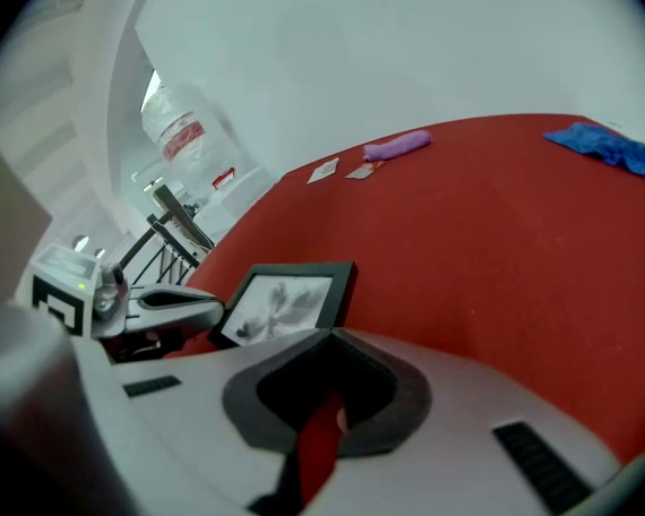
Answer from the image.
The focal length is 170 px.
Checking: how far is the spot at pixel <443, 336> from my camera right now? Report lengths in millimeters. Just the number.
92
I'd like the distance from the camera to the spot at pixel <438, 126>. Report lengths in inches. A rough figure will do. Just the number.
14
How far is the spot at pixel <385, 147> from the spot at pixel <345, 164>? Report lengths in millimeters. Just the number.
129
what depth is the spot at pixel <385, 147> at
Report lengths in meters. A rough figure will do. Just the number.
0.31
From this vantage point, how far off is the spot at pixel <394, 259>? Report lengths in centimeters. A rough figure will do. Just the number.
15
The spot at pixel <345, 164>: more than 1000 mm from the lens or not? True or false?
False.
